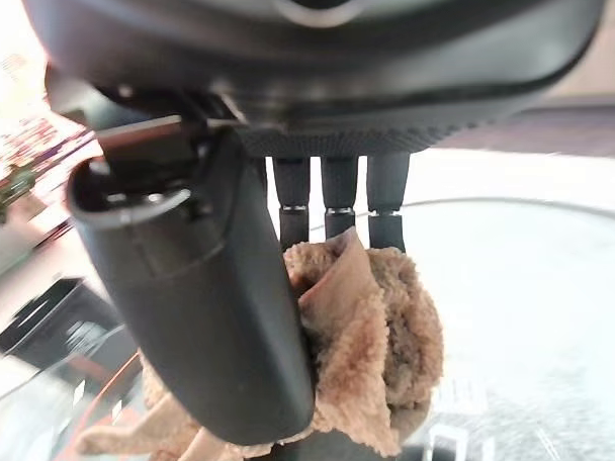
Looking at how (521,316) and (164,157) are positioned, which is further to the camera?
(521,316)

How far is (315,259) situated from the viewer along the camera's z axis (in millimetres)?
101

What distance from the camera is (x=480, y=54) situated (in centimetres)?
4.8

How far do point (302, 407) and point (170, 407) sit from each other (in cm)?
5.4

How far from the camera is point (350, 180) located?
0.127m

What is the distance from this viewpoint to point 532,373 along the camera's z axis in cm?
12.7

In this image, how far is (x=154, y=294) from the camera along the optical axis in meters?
0.057

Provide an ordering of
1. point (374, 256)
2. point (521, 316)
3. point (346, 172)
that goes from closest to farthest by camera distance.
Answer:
point (374, 256) < point (346, 172) < point (521, 316)

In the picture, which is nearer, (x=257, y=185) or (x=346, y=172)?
(x=257, y=185)

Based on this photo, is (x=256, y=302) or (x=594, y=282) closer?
(x=256, y=302)

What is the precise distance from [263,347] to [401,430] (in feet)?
0.167

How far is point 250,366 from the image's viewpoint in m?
0.071

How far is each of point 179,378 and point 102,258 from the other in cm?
3.4

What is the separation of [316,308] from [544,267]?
0.154m

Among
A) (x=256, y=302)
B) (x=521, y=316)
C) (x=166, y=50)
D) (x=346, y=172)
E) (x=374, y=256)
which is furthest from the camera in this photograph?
(x=521, y=316)

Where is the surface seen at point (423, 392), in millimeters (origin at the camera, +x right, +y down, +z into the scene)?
(36, 51, 94)

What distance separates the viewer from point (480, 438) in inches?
4.72

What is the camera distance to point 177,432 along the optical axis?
107 millimetres

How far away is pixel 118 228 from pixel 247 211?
2.2cm

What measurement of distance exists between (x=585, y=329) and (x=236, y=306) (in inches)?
6.28

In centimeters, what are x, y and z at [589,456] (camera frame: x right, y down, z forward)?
(9.6, 7.7, 9.9)

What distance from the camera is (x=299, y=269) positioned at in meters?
0.099

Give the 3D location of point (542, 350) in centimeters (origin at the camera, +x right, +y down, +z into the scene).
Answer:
(10.6, 5.4, 13.6)
